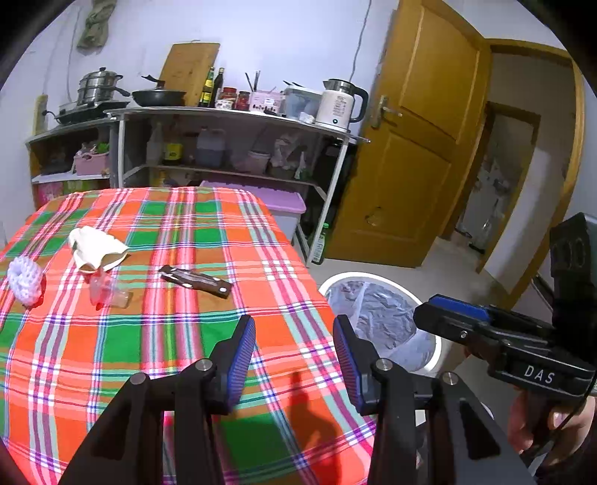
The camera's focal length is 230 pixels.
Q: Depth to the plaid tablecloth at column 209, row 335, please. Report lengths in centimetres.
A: 20.8 cm
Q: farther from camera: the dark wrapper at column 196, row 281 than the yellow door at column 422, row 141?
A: Nope
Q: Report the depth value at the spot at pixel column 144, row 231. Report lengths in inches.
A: 12.4 in
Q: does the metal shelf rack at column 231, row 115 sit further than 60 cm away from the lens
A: Yep
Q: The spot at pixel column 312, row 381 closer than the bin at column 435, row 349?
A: Yep
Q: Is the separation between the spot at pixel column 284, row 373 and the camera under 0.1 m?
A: Nope
